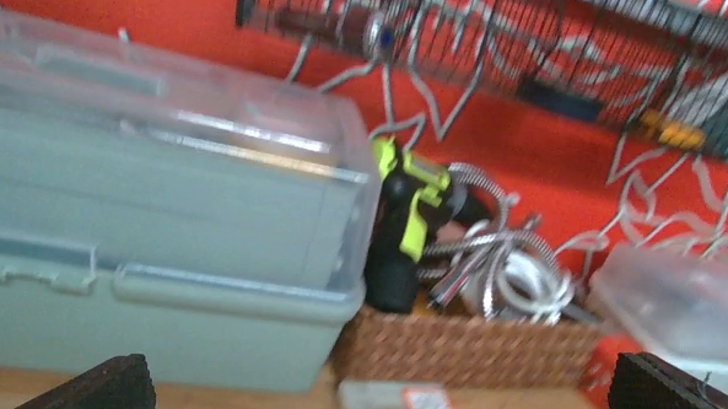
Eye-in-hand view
What about the woven basket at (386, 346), within 0.16 m of the jaw tips? (yes/no) Answer: no
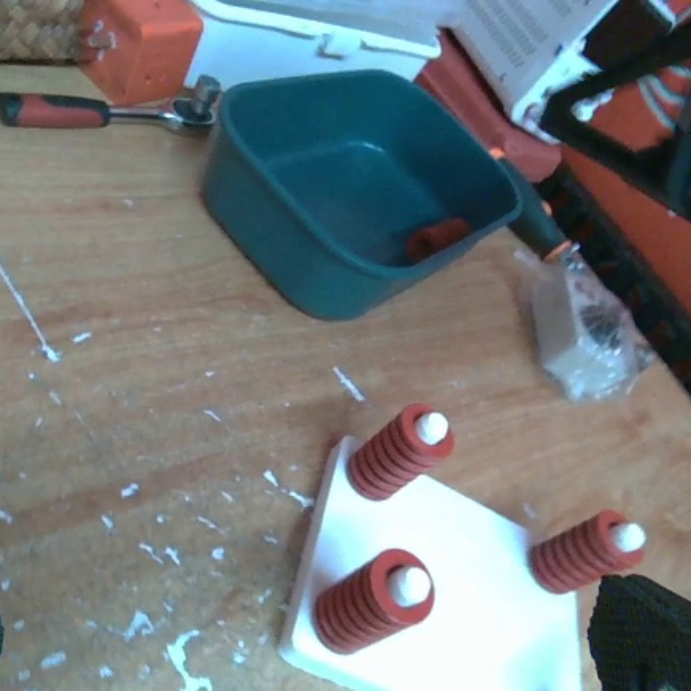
What about the white base plate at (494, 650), within 0.5 m of the jaw tips? (yes/no) Answer: yes
